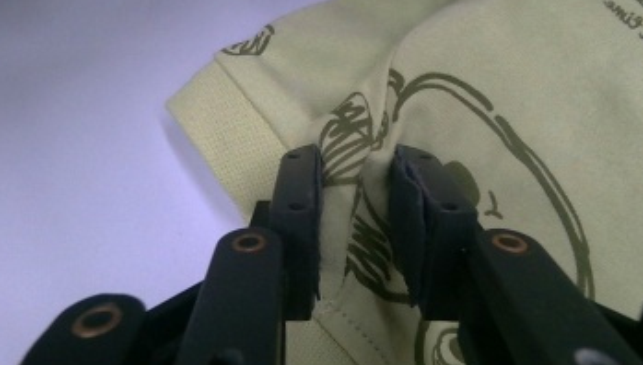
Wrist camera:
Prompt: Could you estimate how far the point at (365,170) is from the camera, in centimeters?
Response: ~10.6 centimeters

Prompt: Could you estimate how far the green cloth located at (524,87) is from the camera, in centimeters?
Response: ~13.4 centimeters

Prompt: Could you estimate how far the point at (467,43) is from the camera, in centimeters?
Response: ~13.7 centimeters

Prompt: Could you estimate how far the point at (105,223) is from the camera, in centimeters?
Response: ~12.6 centimeters

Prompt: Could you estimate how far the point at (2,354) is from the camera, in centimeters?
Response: ~11.8 centimeters

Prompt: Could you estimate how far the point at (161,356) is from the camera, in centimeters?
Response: ~6.2 centimeters

